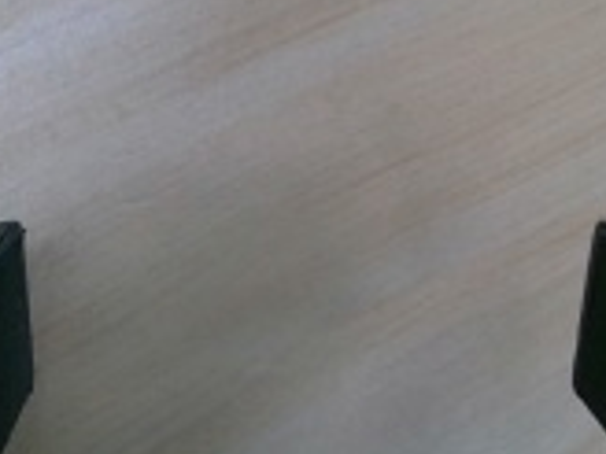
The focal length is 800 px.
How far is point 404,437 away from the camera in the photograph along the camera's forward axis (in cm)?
13.0

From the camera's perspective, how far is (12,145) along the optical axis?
0.361 feet

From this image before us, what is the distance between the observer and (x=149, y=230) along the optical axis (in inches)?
4.59

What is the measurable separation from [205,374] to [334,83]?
0.05 meters

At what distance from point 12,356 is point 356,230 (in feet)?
0.20

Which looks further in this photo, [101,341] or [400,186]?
[400,186]

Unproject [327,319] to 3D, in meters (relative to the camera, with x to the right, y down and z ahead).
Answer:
(0.003, 0.014, 0.126)

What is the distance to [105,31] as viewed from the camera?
11.6 centimetres

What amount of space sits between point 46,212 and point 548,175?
0.282 feet

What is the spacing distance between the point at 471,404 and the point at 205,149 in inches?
2.38

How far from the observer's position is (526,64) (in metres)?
0.14

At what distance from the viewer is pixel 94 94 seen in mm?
115

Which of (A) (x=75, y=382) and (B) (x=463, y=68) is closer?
(A) (x=75, y=382)

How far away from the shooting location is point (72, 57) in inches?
4.50

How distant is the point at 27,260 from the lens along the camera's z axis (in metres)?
0.11

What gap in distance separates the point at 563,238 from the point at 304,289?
50 mm

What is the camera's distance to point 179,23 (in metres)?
0.12

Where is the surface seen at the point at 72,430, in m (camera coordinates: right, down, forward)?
(-0.033, 0.029, 0.110)

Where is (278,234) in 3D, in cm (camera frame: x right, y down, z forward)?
(-0.4, 0.1, 12.4)

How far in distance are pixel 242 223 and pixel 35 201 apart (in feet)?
0.10
